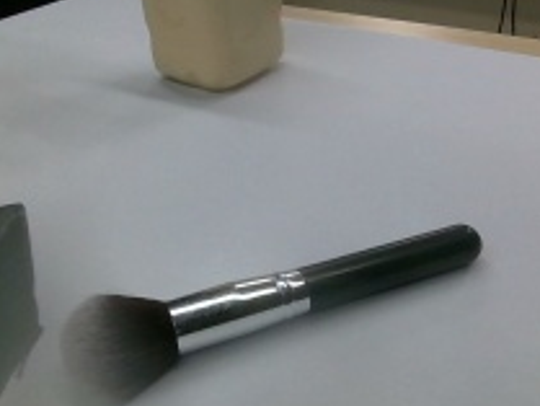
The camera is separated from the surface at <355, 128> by 338 mm.
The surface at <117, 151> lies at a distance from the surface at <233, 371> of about 183 mm.
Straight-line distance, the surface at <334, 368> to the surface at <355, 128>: 178 mm.
